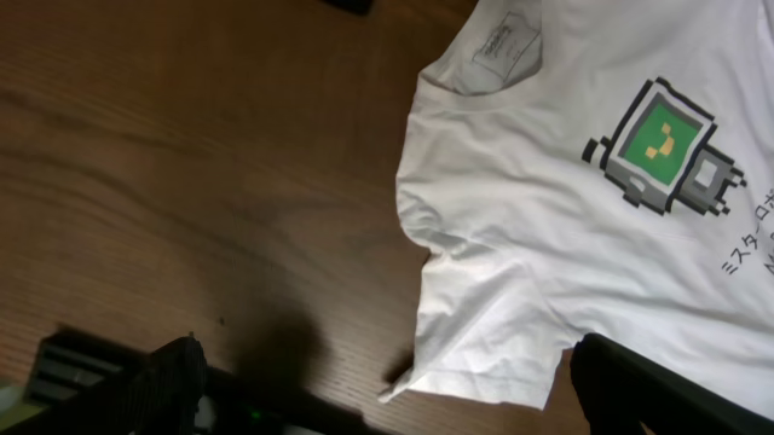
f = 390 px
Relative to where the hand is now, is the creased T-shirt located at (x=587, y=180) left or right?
right

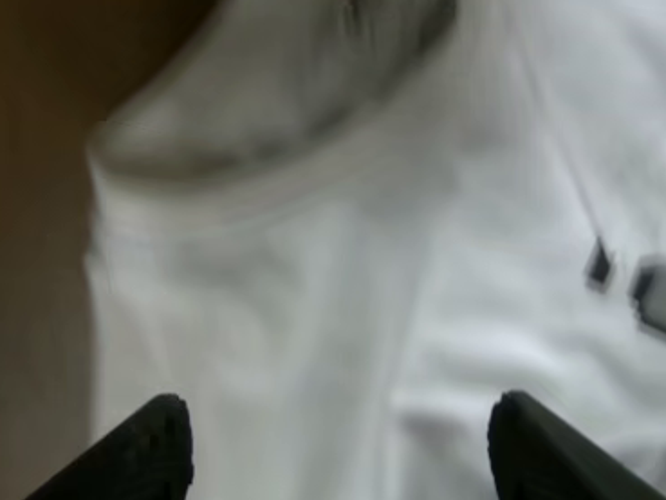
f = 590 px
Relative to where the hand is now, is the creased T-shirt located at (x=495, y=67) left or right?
right

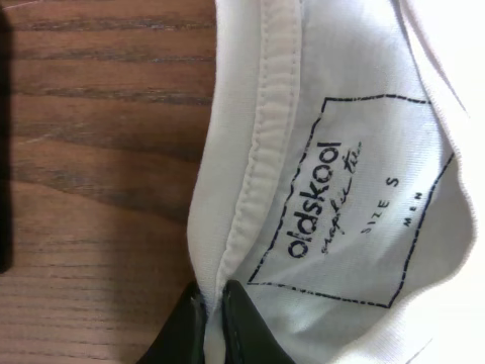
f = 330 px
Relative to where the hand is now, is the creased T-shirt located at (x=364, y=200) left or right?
right

